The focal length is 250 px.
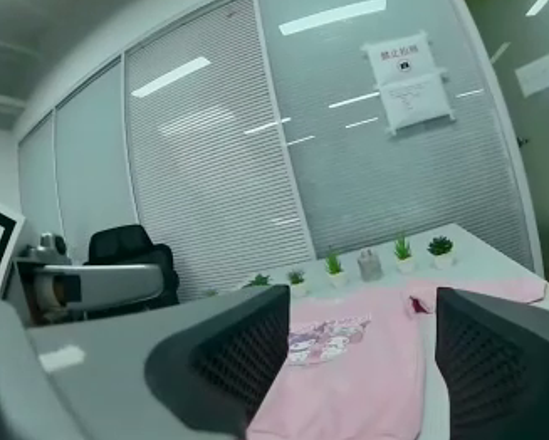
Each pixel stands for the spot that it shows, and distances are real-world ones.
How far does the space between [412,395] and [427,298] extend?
0.286 meters

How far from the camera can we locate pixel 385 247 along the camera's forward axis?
101.7cm

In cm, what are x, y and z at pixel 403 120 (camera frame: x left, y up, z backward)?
(-58.6, 46.0, -100.7)

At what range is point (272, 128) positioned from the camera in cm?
127.3

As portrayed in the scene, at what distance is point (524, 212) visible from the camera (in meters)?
0.843

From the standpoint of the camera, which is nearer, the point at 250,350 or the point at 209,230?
the point at 250,350

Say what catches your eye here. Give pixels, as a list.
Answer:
- shirt (334, 410)

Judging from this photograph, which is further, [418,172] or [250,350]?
[418,172]

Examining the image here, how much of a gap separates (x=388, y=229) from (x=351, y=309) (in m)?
0.648

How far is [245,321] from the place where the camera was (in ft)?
0.256

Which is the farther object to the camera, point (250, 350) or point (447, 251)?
point (447, 251)

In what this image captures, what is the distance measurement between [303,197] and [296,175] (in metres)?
0.115

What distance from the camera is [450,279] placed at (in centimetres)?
53.0

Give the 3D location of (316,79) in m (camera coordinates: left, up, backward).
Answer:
(-0.181, 0.704, -1.152)

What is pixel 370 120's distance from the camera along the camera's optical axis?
108.2 centimetres

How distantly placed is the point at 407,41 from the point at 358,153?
0.640 metres

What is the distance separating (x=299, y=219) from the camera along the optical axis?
128.7 centimetres

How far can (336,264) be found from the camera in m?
0.806
